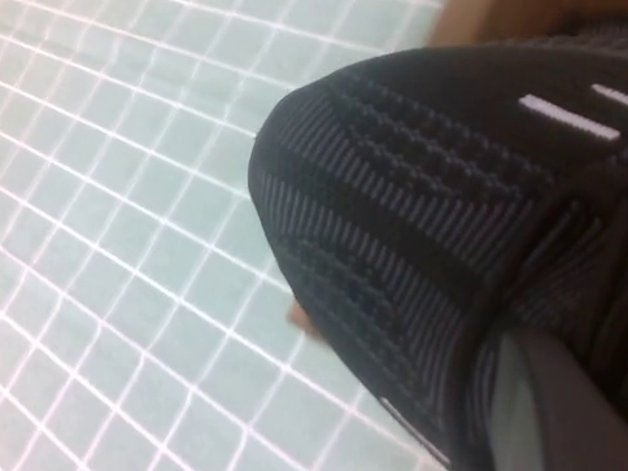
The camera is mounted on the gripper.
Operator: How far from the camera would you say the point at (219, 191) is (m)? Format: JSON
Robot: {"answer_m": 0.545}
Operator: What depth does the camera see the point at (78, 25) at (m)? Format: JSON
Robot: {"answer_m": 0.702}
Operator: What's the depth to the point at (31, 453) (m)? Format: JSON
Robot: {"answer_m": 0.533}
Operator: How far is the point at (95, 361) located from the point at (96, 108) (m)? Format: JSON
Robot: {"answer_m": 0.222}
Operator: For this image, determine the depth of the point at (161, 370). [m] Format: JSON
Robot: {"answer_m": 0.508}
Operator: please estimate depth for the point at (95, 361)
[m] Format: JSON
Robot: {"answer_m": 0.538}
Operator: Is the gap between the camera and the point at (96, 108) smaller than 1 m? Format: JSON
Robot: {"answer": true}
